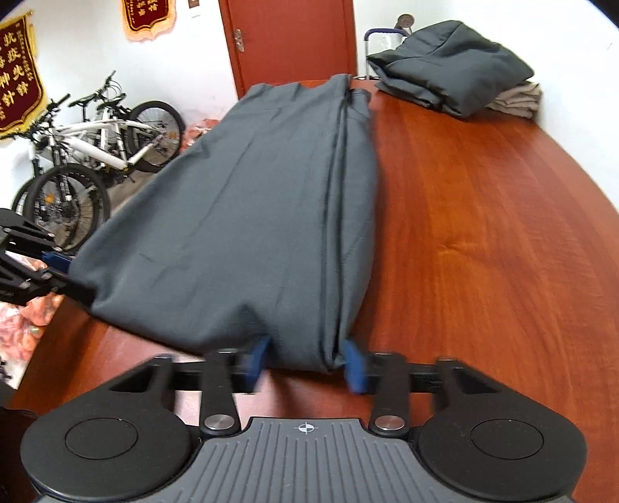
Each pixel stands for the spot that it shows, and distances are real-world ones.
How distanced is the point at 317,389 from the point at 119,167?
219.5cm

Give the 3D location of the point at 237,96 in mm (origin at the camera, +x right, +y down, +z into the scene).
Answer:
(-571, -1421, 2010)

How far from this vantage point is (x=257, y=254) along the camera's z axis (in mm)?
180

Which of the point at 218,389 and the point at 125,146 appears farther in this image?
the point at 125,146

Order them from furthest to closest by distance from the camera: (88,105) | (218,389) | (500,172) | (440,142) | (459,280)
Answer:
(88,105)
(440,142)
(500,172)
(459,280)
(218,389)

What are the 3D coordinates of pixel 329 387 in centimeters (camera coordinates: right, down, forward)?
(1.3, 6.7, 15.8)

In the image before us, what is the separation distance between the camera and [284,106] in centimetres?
41.7

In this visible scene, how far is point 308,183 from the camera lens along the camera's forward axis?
0.810ft

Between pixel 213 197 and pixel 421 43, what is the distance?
58.3 cm

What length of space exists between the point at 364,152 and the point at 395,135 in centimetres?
14.0

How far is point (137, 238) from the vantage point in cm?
21.7

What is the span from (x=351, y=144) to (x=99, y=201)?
6.909ft

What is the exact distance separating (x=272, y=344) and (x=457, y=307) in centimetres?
13.0

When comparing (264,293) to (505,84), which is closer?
(264,293)

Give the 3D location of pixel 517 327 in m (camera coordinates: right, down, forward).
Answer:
(0.148, 0.040, 0.162)

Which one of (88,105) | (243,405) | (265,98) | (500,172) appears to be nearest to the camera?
(243,405)

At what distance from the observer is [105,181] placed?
5.540ft

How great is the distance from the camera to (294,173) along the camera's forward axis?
268mm

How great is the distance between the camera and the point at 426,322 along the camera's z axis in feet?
0.583

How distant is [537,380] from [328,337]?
146mm

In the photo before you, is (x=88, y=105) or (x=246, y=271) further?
(x=88, y=105)

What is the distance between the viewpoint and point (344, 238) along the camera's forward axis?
0.188m

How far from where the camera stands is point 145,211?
23.4 centimetres
